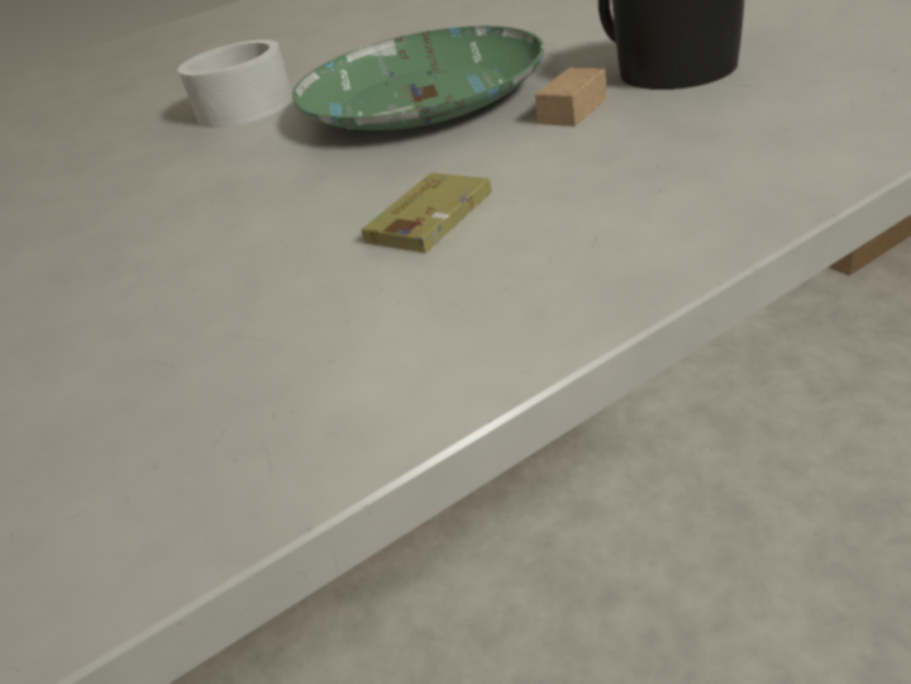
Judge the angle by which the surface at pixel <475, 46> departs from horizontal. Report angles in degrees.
roughly 32 degrees
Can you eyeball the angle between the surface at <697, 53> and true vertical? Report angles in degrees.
roughly 4 degrees
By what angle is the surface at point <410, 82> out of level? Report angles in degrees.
roughly 0 degrees
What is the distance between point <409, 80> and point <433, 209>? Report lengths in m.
roughly 0.283 m
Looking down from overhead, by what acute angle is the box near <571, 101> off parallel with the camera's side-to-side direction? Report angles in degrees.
roughly 56 degrees
